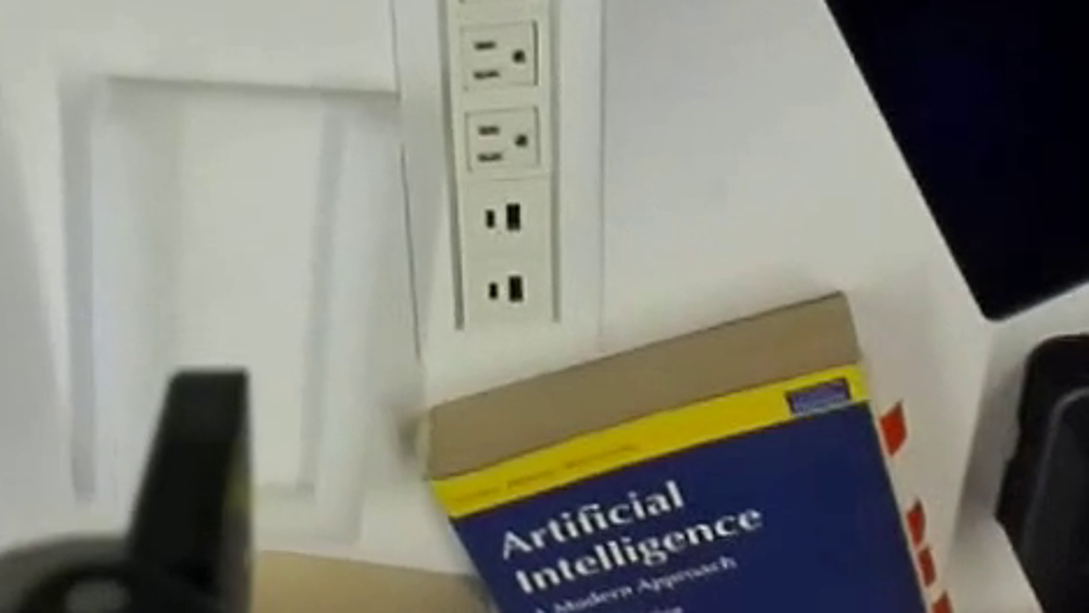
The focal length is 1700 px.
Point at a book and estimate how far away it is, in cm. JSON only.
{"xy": [688, 532], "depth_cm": 74.0}
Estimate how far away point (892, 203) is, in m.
0.688
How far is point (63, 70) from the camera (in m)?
0.629
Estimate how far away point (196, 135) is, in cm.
64.1
